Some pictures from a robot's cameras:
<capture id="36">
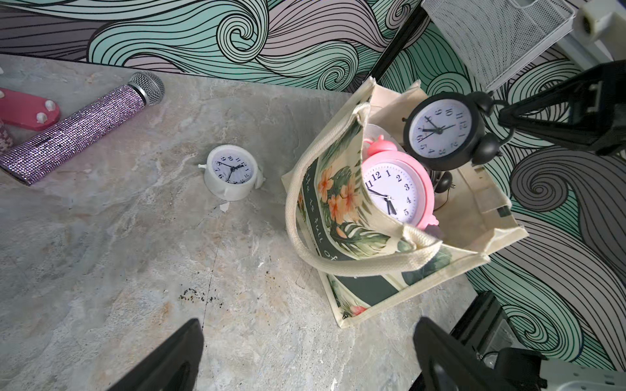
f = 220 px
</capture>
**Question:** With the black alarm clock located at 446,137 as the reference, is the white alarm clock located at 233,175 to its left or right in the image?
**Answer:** left

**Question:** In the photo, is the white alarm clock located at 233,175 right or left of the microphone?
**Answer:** right

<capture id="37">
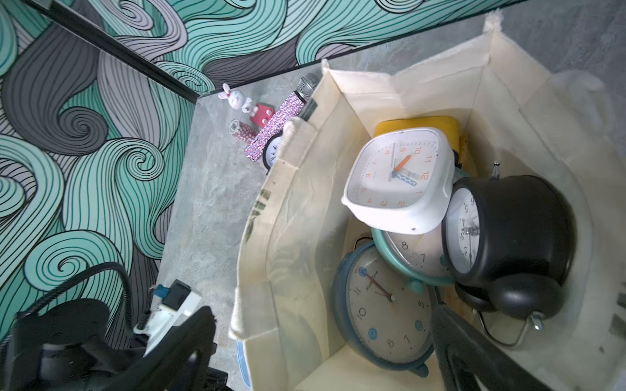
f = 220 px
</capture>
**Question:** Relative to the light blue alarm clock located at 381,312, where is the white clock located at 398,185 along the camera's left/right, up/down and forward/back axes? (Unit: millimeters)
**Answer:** right: 7 mm, then up: 127 mm, then back: 32 mm

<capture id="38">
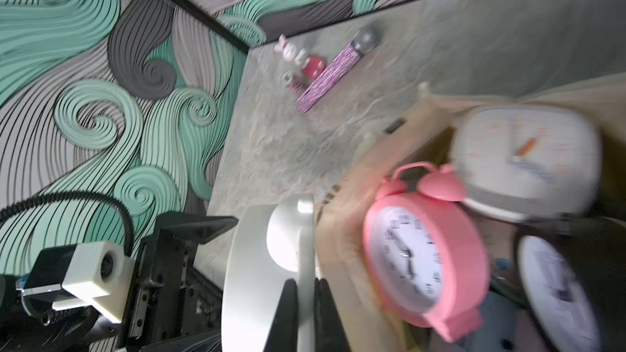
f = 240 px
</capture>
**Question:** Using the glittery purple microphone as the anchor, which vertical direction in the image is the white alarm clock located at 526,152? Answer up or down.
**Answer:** down

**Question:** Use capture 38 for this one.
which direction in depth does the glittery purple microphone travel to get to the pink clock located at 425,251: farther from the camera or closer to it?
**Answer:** closer

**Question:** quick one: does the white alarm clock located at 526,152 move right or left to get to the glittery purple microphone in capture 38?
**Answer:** left

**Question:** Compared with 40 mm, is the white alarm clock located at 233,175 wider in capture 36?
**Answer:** yes

